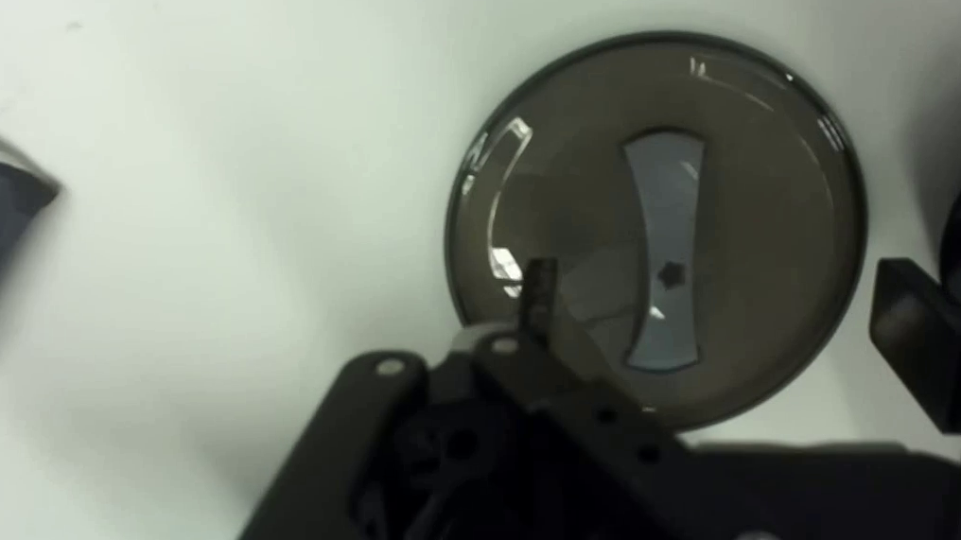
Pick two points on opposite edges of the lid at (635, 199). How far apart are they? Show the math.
Real size ≈ 10.9 cm
Opposite edges: (487, 125), (846, 306)
Apparent size = √((846 - 487)² + (306 - 125)²) = 402 px
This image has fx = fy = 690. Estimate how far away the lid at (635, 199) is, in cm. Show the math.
Distance from the camera = focal length × real size / apparent size = 690 × 10.9 / 402 = 18.7 cm
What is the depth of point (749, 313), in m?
0.190
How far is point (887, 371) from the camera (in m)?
0.202
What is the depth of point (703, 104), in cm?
17.2
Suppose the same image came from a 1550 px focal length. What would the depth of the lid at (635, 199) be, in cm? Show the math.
Distance from the camera = focal length × real size / apparent size = 1550 × 10.9 / 402 = 42.0 cm
